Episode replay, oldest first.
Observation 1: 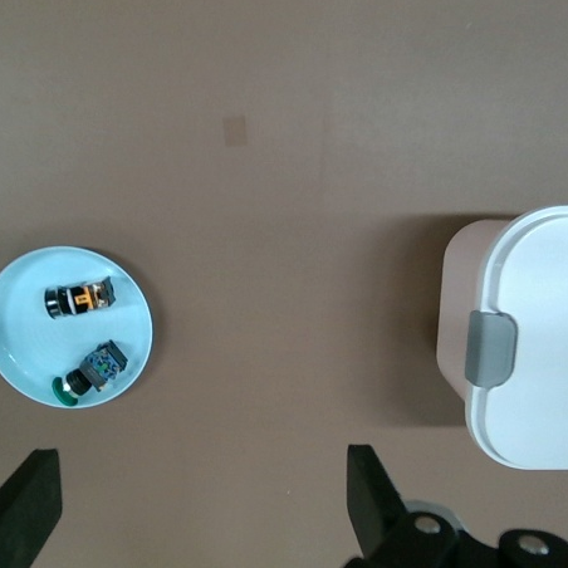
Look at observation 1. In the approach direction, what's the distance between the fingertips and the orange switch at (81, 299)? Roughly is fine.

34 cm from the fingertips.

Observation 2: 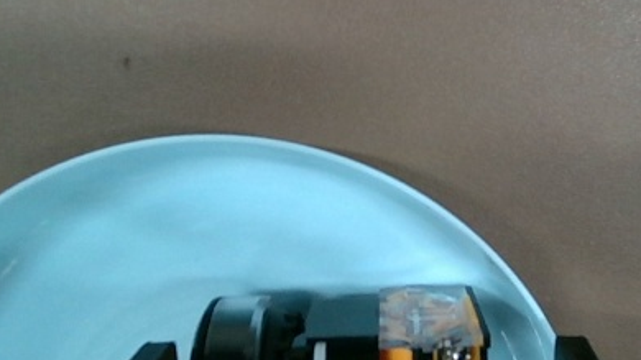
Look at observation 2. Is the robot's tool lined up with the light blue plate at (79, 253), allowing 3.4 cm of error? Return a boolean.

False

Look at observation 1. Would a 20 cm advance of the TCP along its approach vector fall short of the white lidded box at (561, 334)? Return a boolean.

True

